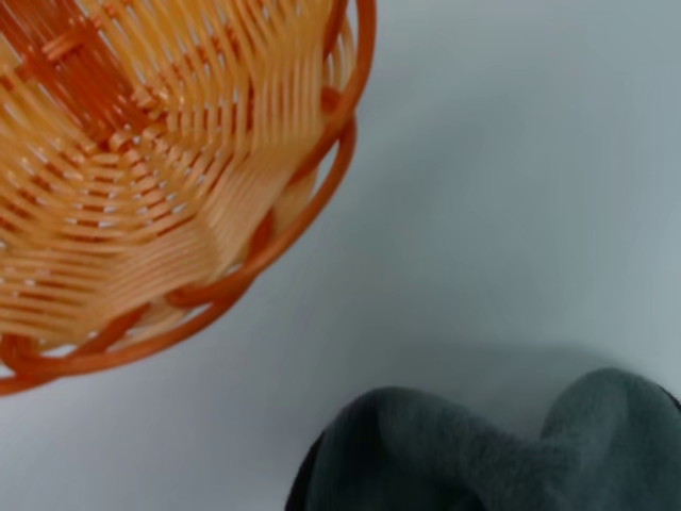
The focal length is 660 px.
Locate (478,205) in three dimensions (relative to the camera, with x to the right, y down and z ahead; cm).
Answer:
(7.0, -2.0, 29.9)

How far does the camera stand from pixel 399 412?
0.26m

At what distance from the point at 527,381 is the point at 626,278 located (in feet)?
0.21

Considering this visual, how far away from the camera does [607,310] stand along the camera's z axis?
0.970ft

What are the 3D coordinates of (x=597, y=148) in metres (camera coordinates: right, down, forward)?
(0.126, -0.046, 0.305)

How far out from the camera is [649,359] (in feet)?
0.96

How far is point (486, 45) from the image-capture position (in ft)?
1.01

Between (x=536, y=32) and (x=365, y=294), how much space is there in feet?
0.48

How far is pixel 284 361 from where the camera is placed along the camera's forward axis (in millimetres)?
287

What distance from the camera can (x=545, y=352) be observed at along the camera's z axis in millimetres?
292

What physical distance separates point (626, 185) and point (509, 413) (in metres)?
0.12

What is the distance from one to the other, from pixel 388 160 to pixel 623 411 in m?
0.14

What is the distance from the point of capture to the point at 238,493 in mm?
280

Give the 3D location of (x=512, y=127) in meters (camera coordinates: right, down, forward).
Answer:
(0.087, -0.056, 0.304)

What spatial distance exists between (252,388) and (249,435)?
0.02 metres

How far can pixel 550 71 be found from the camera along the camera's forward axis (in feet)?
1.01

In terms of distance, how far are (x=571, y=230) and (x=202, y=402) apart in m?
0.18

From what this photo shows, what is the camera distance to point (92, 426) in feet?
0.92
